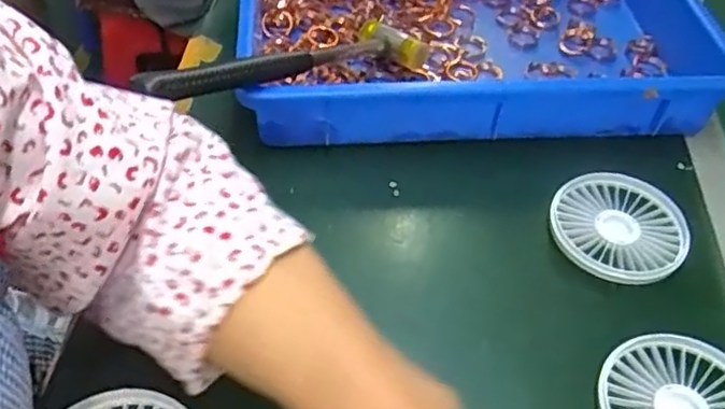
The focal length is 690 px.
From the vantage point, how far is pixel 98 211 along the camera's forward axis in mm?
284

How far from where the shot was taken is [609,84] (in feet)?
1.55

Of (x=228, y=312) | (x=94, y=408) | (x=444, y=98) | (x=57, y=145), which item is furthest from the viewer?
(x=444, y=98)

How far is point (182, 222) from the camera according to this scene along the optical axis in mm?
313

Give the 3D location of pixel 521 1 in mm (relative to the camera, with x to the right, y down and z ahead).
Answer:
(146, -187, 635)

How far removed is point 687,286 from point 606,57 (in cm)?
22.7

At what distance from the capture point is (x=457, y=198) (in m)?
0.49

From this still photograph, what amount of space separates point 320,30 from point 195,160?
0.28m

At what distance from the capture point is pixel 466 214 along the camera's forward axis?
19.27 inches

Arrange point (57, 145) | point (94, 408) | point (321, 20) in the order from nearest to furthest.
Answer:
point (57, 145), point (94, 408), point (321, 20)

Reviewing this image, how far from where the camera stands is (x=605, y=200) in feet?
1.58

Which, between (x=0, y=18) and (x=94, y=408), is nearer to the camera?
(x=0, y=18)

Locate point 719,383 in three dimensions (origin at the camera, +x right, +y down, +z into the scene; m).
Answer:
(0.201, 0.101, 0.388)

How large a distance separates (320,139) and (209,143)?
0.16 metres

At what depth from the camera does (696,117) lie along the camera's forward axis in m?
0.52

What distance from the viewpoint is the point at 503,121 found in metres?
0.50

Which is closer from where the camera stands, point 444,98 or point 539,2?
point 444,98

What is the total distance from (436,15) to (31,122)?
1.364 feet

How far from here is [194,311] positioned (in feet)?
1.00

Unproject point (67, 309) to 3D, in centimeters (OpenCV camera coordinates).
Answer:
(-14.3, 5.1, 33.3)

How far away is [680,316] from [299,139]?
284mm

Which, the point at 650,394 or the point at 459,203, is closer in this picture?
the point at 650,394

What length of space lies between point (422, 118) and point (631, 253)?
167 mm
